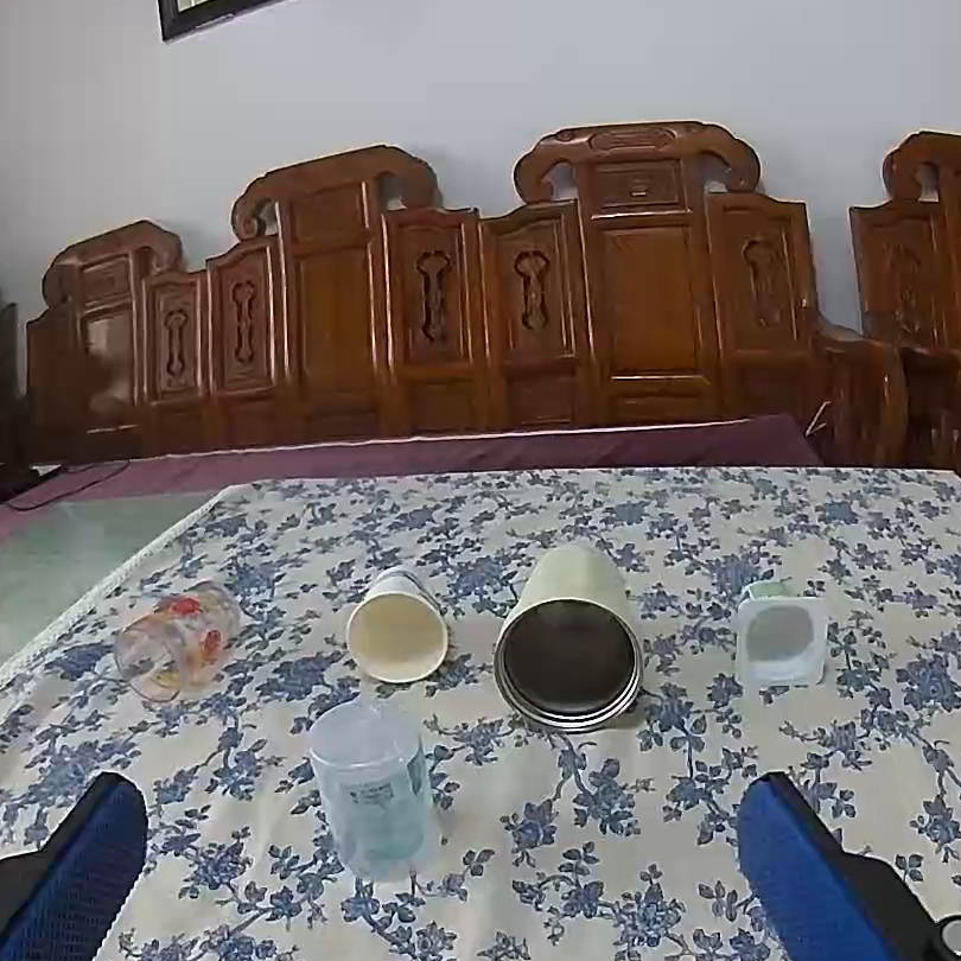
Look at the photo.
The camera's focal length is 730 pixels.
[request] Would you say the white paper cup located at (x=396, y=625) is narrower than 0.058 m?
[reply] No.
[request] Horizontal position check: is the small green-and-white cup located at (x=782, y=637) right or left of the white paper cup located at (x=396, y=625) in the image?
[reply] Right.
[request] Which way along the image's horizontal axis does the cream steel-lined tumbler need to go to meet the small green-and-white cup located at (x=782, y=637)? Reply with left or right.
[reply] Right.
